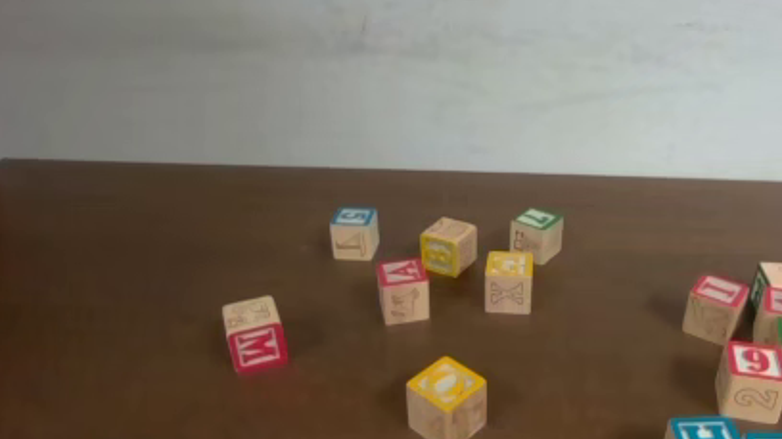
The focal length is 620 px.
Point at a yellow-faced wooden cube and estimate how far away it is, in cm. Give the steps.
Pixel: (451, 236)
Edge pixels: (420, 247), (476, 247)
Apparent size = 476 - 420 = 56 px
True size ~ 4.1 cm
Depth = focal length * true size / apparent size = 620 * 4.1 / 56 = 45.4 cm
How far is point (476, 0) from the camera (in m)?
0.552
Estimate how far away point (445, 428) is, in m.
0.308
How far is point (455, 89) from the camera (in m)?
0.594
